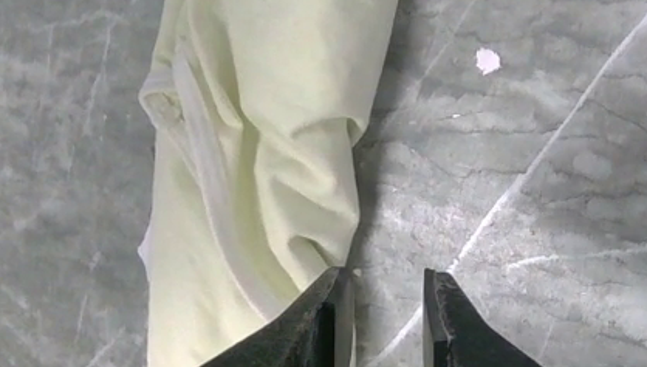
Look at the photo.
Please tell me the depth of the spot at pixel (393, 155) as seen from the camera. Answer in a sentence. The spot at pixel (393, 155) sits 20.2 centimeters from the camera.
Checking: how far is the spot at pixel (630, 126) from my camera right now? Answer in a sentence. In this image, the depth of the spot at pixel (630, 126) is roughly 16.0 centimeters.
Is the spot at pixel (584, 339) nearer to the camera than the spot at pixel (133, 366), or the other way round? Answer in a sentence. From the camera's viewpoint, the closer of the spot at pixel (133, 366) and the spot at pixel (584, 339) is the spot at pixel (584, 339).
Does the camera see the spot at pixel (324, 231) from a shorter distance than the spot at pixel (646, 194)? no
